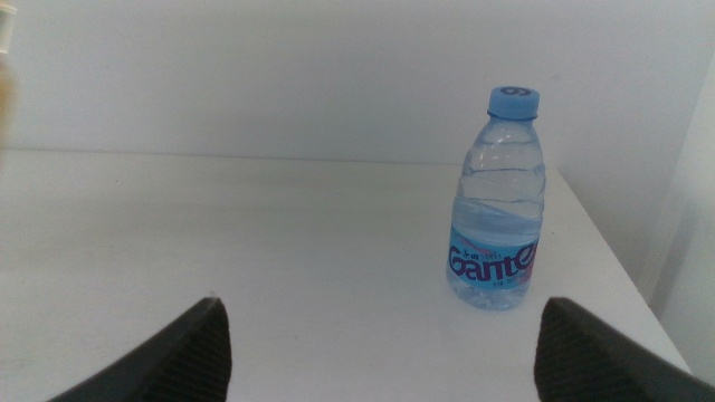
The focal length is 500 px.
Need depth of the spot at pixel (483, 328) from the camera.
A) 3 in
B) 15 in
C) 9 in
D) 5 in
Answer: B
What's the range from the camera to the spot at pixel (99, 235)?
A) 37 in
B) 72 in
C) 143 in
D) 19 in
Answer: D
Find the real distance, not the image one, between the spot at pixel (355, 222) and the spot at pixel (99, 235).
A) 10 in
B) 5 in
Answer: A
I want to know how far the spot at pixel (247, 179) is from the spot at pixel (213, 32).
A) 7 in
B) 4 in
Answer: A
From the camera, how far is the spot at pixel (296, 66)?
A) 43 in
B) 23 in
Answer: B
What distance is the spot at pixel (213, 32) from the camera at?
A) 23 in
B) 40 in
Answer: A
Compared to the spot at pixel (355, 222), how much farther from the lens is the spot at pixel (247, 179)?
A) 3 in
B) 5 in
Answer: A
How far away does the spot at pixel (559, 223) sit from the point where this was shot?
A) 12 in
B) 20 in
Answer: B
